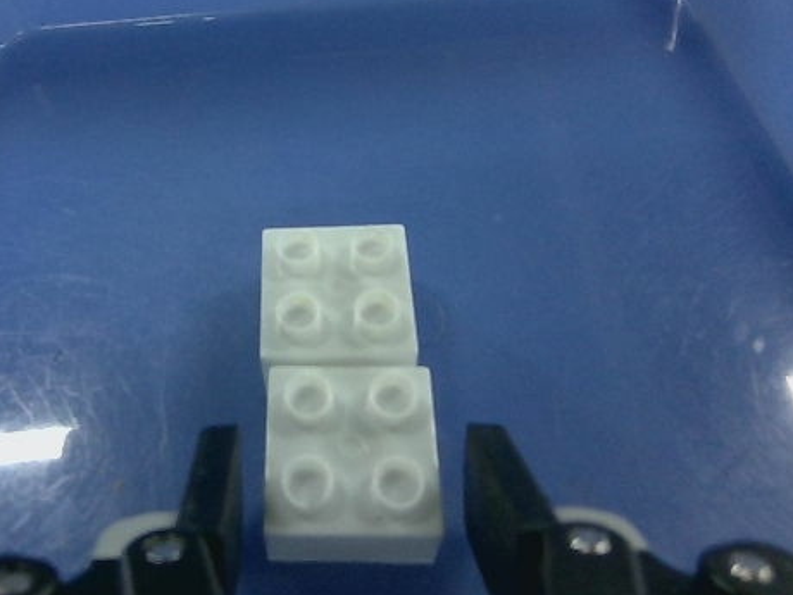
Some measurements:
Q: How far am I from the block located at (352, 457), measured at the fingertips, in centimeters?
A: 1.5 cm
